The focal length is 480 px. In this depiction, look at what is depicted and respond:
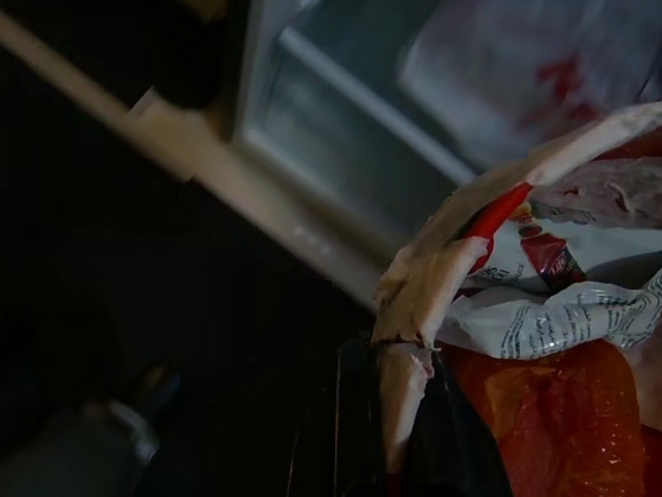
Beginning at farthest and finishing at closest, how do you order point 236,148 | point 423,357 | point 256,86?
point 236,148
point 256,86
point 423,357

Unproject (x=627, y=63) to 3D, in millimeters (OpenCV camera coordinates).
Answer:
(281, -176, 451)

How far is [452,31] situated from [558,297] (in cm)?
41.4

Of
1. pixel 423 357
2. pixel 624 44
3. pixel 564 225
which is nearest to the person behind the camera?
pixel 423 357

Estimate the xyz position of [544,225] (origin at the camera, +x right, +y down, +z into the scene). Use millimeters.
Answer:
(64, -7, 144)

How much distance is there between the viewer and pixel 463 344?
0.114m

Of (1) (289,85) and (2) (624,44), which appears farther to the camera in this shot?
(1) (289,85)

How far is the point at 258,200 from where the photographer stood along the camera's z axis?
2.585 feet

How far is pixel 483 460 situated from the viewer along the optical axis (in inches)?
2.65

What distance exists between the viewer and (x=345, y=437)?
0.070m

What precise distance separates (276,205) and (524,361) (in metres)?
0.685

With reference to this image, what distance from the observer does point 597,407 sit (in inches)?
5.29

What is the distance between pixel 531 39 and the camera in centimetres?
43.7

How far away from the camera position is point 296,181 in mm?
734

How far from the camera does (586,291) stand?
0.120m

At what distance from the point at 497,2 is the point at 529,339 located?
0.419 meters

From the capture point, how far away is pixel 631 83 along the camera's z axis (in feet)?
1.490

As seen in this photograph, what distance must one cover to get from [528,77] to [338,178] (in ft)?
1.024

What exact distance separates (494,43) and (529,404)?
40.7 centimetres

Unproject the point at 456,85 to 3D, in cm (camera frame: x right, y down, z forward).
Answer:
(12.6, -16.4, 48.1)

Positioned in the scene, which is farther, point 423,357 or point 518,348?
point 518,348

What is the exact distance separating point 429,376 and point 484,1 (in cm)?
46.0

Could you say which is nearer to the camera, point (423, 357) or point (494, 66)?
point (423, 357)
